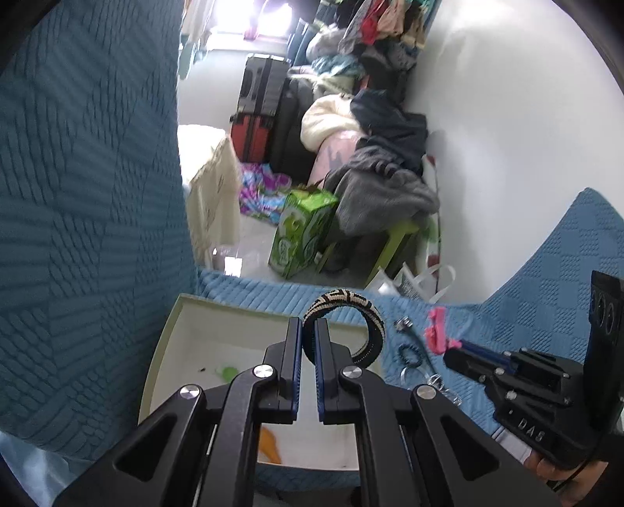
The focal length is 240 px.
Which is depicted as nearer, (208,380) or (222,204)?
(208,380)

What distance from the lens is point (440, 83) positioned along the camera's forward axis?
2.811ft

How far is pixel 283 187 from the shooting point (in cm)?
144.0

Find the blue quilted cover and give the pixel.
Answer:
(526,289)

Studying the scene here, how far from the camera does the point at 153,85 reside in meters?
0.150

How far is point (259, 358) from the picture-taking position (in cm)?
33.2

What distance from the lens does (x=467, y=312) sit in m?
0.545

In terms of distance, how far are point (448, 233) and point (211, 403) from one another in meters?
1.004

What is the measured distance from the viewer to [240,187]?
2.479 feet

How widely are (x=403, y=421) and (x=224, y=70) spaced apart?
229.0 centimetres

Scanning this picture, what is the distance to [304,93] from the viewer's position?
1.165m

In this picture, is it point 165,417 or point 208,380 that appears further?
point 208,380

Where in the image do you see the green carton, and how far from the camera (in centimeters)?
(304, 234), 85.5 centimeters

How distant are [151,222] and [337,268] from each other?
2.951 feet

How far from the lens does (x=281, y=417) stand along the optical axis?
2.63 inches

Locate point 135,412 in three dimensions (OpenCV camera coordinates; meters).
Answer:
(-0.188, 0.164, 0.172)

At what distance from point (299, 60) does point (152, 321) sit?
1.892 metres

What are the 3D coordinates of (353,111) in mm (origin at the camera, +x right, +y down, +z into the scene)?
(206, -678, 917)

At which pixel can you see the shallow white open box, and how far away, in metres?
(167, 331), 0.225 metres

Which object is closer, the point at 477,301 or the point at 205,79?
the point at 477,301
